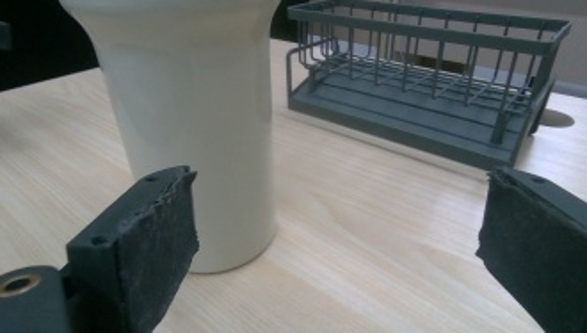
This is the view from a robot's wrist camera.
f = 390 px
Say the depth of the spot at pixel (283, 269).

~0.226 meters.

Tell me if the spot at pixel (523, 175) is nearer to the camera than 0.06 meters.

No.

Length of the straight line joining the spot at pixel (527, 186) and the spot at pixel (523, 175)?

~0.007 meters.

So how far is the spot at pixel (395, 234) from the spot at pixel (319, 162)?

~0.103 meters.

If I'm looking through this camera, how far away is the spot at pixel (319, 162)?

~0.337 meters.

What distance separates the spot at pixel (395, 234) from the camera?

~0.258 meters.

